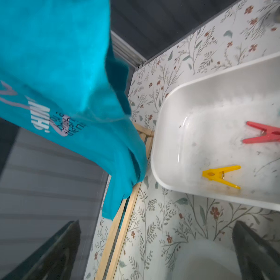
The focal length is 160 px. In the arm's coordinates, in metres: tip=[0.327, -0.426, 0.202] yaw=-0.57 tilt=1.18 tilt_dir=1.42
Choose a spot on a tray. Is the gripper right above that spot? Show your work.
Tray: pixel (172, 101)
Going straight down, the gripper lands at: (254, 233)
Offset right in the image ≈ -0.051 m
Offset up in the image ≈ 0.196 m
Image right, in the arm's axes = (cos(yaw), sin(yaw)) = (cos(-0.57), sin(-0.57)) = (0.842, -0.540)
Image up, in the arm's axes = (-sin(yaw), cos(yaw)) = (0.540, 0.842)
Move = offset right × image right + offset up × image up = -0.051 × (0.842, -0.540) + 0.196 × (0.540, 0.842) = (0.063, 0.193) m
Goal = tip + move = (0.327, -0.426) + (0.063, 0.193) = (0.390, -0.233) m
Distance to move = √(0.063² + 0.193²) = 0.203 m
Lined up (within 0.02 m)? 0.203 ≥ 0.02, so no
